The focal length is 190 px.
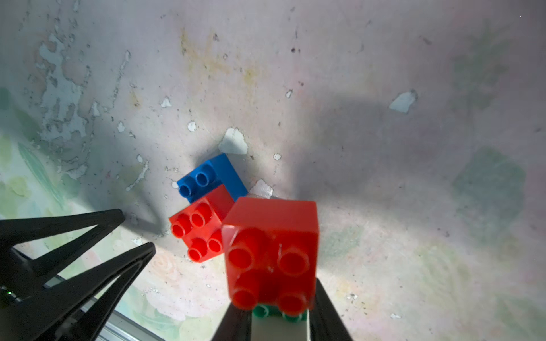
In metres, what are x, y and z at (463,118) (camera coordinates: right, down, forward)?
(0.094, -0.026, 0.095)

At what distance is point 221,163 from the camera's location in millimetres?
125

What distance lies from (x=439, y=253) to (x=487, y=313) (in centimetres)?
4.9

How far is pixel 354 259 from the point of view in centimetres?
13.2

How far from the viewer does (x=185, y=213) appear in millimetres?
112

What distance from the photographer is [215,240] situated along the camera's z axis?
0.107m

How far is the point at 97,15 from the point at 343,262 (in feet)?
0.762

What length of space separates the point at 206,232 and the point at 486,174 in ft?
0.501

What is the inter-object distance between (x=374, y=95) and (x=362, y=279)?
11.4 cm

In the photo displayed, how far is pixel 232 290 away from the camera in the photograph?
0.066 meters

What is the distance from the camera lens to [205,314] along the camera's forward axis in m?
0.192

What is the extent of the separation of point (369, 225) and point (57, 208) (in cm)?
30.6

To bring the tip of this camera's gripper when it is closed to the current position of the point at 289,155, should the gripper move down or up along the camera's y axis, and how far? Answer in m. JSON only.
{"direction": "up", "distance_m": 0.062}

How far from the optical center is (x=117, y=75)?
14.0cm

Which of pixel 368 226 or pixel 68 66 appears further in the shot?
pixel 68 66

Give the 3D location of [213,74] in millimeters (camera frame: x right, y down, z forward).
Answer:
(-38, -59, 121)

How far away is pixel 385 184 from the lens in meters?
0.113

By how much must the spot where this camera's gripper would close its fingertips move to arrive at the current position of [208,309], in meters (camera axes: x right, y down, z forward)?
(-0.066, 0.073, 0.093)

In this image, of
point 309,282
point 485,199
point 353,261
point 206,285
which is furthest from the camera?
point 206,285

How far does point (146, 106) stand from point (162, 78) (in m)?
0.025

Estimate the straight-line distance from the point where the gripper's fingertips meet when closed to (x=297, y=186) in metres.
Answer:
0.056

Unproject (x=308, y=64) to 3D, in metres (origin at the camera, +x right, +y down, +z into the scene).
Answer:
(0.019, -0.056, 0.106)

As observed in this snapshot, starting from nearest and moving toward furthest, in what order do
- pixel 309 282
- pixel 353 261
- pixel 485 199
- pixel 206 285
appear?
pixel 309 282 → pixel 485 199 → pixel 353 261 → pixel 206 285

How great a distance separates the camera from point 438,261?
118 mm

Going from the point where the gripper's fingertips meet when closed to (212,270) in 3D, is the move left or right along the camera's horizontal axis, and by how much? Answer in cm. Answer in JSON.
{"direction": "left", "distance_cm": 5.6}

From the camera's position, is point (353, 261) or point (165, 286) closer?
point (353, 261)

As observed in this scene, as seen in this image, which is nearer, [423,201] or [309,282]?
[309,282]
